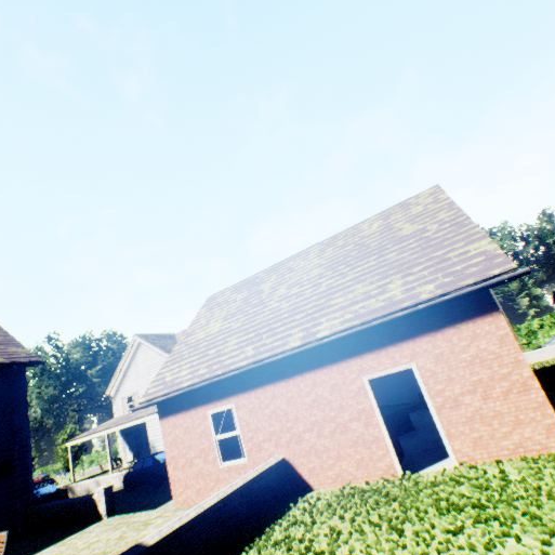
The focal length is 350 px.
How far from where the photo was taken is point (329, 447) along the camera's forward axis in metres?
8.71

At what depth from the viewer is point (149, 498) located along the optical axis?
15890 mm

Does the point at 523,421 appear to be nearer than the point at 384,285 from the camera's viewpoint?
Yes

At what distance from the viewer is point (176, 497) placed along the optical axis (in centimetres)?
1059

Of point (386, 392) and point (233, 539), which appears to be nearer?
point (233, 539)

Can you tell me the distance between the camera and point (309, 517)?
21.7 ft

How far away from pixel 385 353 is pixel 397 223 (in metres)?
5.60

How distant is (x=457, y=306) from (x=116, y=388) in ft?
113

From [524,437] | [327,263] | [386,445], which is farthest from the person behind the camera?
[327,263]

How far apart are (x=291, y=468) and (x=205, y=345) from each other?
206 inches

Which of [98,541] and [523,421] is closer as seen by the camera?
[523,421]

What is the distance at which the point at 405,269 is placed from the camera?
31.1ft

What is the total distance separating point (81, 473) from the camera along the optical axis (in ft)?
214

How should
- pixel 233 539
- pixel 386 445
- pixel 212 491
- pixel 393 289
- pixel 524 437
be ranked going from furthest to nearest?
pixel 212 491
pixel 393 289
pixel 386 445
pixel 524 437
pixel 233 539

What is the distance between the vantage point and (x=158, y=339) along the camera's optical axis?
3401 centimetres

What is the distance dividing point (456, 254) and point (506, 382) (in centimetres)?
306

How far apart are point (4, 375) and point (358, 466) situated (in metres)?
15.7

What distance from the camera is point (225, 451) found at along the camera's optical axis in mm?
13331

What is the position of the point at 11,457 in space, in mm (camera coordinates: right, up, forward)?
(-11321, -7662, 14016)

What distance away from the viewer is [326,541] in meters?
5.54

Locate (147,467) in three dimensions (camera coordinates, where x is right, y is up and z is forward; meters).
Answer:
(-7.18, -10.53, 18.69)

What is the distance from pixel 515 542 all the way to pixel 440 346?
4000mm

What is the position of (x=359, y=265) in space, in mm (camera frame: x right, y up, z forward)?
(2575, 359, 11172)
